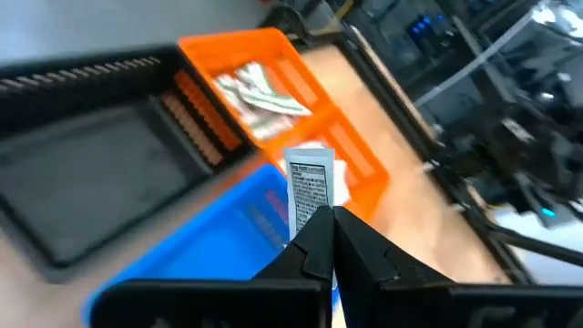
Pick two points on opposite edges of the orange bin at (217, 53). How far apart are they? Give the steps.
Actual size ≈ 26.1 cm
Edge pixels: (191, 36), (388, 177)
Apparent size = √((388 - 191)² + (177 - 36)²) = 242 px
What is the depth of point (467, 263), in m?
0.539
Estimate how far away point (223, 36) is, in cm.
27.8
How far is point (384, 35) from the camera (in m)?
2.831
